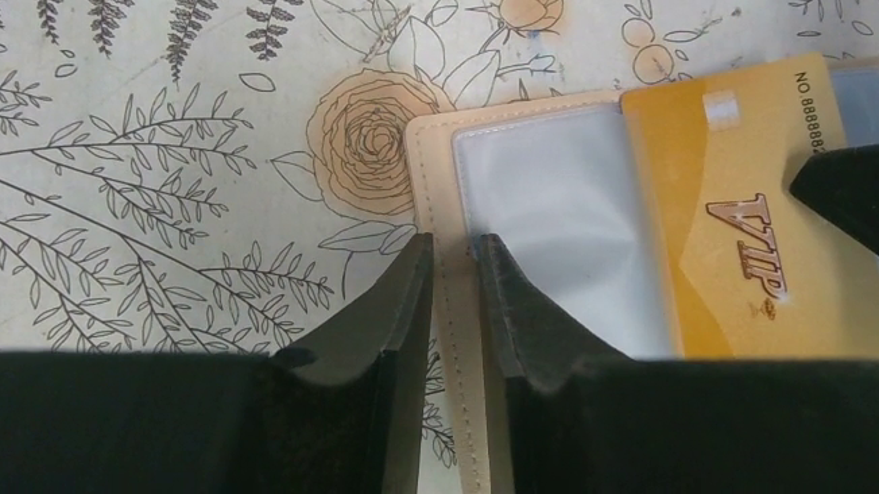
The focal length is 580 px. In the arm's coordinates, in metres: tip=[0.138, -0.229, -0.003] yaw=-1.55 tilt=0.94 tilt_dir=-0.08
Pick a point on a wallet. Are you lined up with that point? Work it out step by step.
Wallet: pixel (525, 170)
Where the gripper would land, going straight down: (456, 248)
Offset right in the image ≈ 0.018 m
Offset up in the image ≈ 0.021 m
Image right, in the arm's axes = (cos(yaw), sin(yaw)) = (cos(-1.55), sin(-1.55)) = (0.021, -1.000)
Image up, in the arm's axes = (-sin(yaw), cos(yaw)) = (1.000, 0.021)
Move = offset right × image right + offset up × image up = 0.018 × (0.021, -1.000) + 0.021 × (1.000, 0.021) = (0.021, -0.018) m
Goal = tip + move = (0.138, -0.229) + (0.021, -0.018) = (0.159, -0.247) m
Distance to move = √(0.021² + (-0.018)²) = 0.028 m
Lined up (within 0.02 m)? 0.028 ≥ 0.02, so no
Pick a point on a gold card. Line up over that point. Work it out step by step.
Gold card: pixel (775, 288)
Where the gripper would land, going straight down: (456, 248)
Offset right in the image ≈ 0.084 m
Offset up in the image ≈ -0.011 m
Image right, in the arm's axes = (cos(yaw), sin(yaw)) = (cos(-1.55), sin(-1.55)) = (0.021, -1.000)
Image up, in the arm's axes = (-sin(yaw), cos(yaw)) = (1.000, 0.021)
Move = offset right × image right + offset up × image up = 0.084 × (0.021, -1.000) + (-0.011) × (1.000, 0.021) = (-0.009, -0.084) m
Goal = tip + move = (0.138, -0.229) + (-0.009, -0.084) = (0.129, -0.313) m
Distance to move = √((-0.009)² + (-0.084)²) = 0.084 m
Already lined up (within 0.02 m)? 0.084 ≥ 0.02, so no
